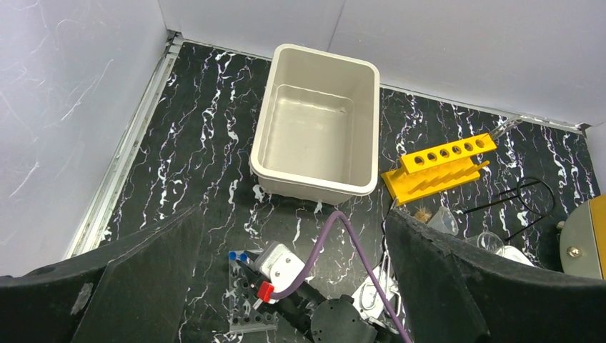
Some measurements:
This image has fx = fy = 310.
How far does the yellow tube rack at x=439, y=166 sit from the beige bin at x=315, y=187 in inches? Tell me briefly. -> My estimate is 12 inches.
what depth is the yellow tube rack at x=439, y=166 at
Measure in inches. Tell me briefly. -> That's 25 inches.
Which of these is closer to the viewer: the beige bin at x=315, y=187 or the spot at pixel x=454, y=186? Tell me briefly. -> That would be the beige bin at x=315, y=187.
depth from camera for the spot at pixel x=209, y=257
Measure in inches. Tell me briefly. -> That's 22 inches.
Kindly provide the distance between the spot at pixel x=227, y=260 and the spot at pixel x=343, y=33. Measure in inches. Tell me briefly. -> Just about 22 inches.
Pick the farther one: the spot at pixel x=343, y=33 or the spot at pixel x=227, y=260. Tell me briefly. -> The spot at pixel x=343, y=33, I'd say.
Quick one: depth of the spot at pixel x=341, y=317 in inches? Tell me briefly. -> 13 inches or so.
Is the spot at pixel x=190, y=78 at less than 16 inches from the camera? (yes/no) -> no
